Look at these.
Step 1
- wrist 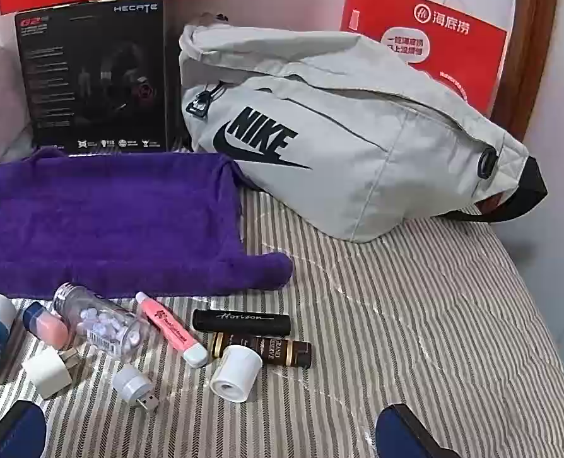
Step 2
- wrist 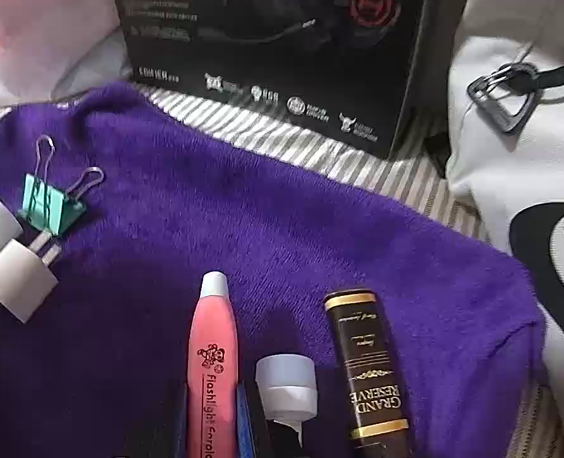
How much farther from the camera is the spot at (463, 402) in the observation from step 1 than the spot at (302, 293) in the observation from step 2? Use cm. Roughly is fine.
11 centimetres
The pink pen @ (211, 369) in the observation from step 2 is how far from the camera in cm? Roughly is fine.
11 centimetres
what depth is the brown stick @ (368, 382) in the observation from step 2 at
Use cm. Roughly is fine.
14 centimetres
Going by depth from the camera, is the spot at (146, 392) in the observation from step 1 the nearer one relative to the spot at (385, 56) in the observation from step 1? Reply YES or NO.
YES
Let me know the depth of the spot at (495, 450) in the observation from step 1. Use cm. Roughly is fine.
25 centimetres
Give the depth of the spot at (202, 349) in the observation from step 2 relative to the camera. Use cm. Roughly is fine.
12 centimetres
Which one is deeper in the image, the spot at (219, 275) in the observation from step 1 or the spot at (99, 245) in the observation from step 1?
The spot at (99, 245) in the observation from step 1
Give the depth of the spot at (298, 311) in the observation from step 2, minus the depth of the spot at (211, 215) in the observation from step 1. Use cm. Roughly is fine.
-26 centimetres
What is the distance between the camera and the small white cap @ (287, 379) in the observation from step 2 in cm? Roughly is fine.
13 centimetres
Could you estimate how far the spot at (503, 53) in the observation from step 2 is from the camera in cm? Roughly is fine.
16 centimetres
